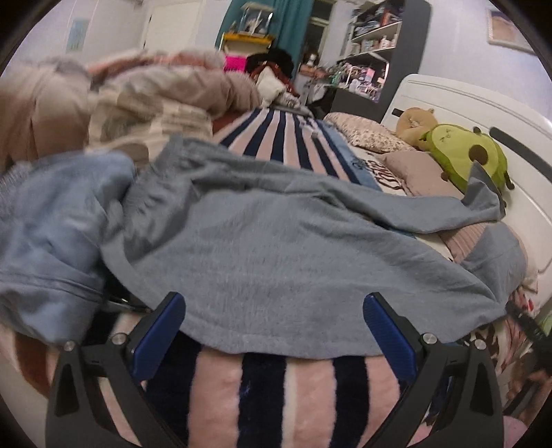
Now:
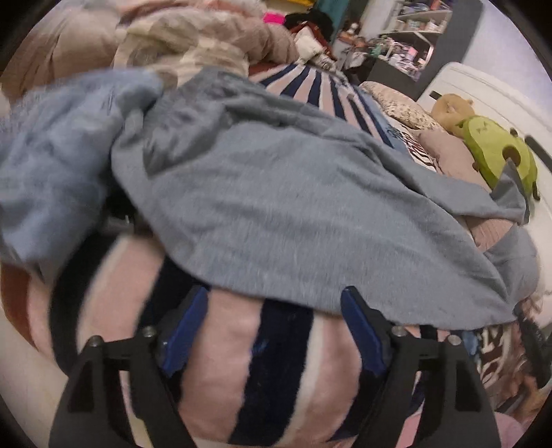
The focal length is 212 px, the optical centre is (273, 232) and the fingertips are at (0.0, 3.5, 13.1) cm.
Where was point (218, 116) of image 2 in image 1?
[187, 193]
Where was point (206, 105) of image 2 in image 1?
[175, 182]
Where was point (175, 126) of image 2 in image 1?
[150, 208]
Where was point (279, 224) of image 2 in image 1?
[250, 291]
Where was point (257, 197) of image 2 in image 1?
[229, 268]
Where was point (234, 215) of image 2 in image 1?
[210, 289]
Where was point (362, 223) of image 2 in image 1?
[325, 273]
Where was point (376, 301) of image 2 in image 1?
[342, 340]
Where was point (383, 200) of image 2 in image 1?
[346, 245]
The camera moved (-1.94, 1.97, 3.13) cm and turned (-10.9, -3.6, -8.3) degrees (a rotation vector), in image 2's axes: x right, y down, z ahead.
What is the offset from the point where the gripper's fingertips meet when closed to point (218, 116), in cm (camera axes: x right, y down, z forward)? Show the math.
Match in image 1: (187, 193)
Lens distortion: too large to triangulate
Depth ≈ 20.2 cm
Right of the camera ≈ -6.1 cm
Down from the camera ≈ -12.6 cm
From the fingertips = (right, down, depth) - fingertips = (-6.1, -12.6, 20.2) - (0.0, 3.5, 13.1) = (-6.1, -16.1, 7.1) cm
If I closed now, would that point be between the fingertips? no
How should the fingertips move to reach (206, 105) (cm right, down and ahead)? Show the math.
Match in image 1: (175, 182)
Lens distortion: too large to triangulate
Depth ≈ 19.9 cm
Right of the camera ≈ -7.7 cm
Down from the camera ≈ -14.3 cm
From the fingertips = (right, down, depth) - fingertips = (-7.7, -14.3, 19.9) - (0.0, 3.5, 13.1) = (-7.7, -17.8, 6.8) cm
If I closed now, would that point be between the fingertips? no
